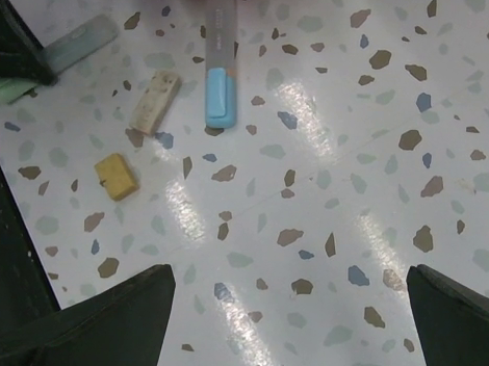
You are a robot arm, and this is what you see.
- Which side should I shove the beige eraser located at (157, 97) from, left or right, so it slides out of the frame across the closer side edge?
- Right.
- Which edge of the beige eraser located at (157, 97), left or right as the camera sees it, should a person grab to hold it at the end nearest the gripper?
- Right.
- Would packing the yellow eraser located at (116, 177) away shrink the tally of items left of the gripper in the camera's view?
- Yes.
